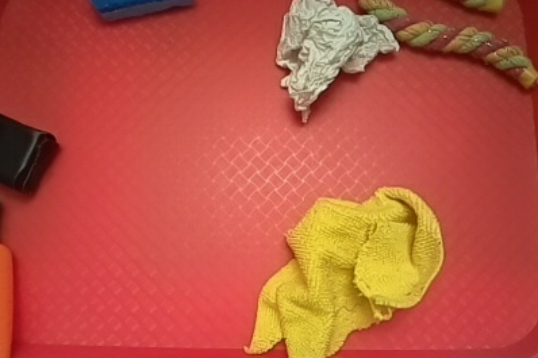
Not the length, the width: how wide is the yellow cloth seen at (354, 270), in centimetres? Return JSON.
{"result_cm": 7.6}

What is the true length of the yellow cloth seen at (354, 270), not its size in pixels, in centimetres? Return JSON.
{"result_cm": 12.1}

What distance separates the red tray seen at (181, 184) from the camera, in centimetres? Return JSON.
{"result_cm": 28.7}

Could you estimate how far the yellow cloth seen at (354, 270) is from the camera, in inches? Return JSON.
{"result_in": 10.1}

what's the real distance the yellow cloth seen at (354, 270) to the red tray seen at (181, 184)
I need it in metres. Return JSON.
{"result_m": 0.121}

